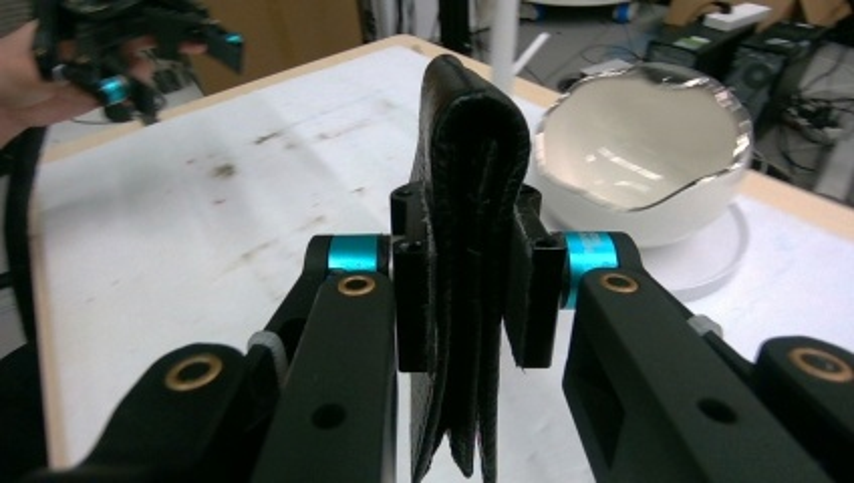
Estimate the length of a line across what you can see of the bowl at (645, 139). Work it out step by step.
Physical size ≈ 12.7 cm
Edge pixels: (540, 126), (741, 177)
Size in pixels = √((741 - 540)² + (177 - 126)²) = 207 px
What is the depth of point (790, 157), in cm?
146.1
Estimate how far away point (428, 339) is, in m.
0.092
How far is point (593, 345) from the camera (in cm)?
7.2
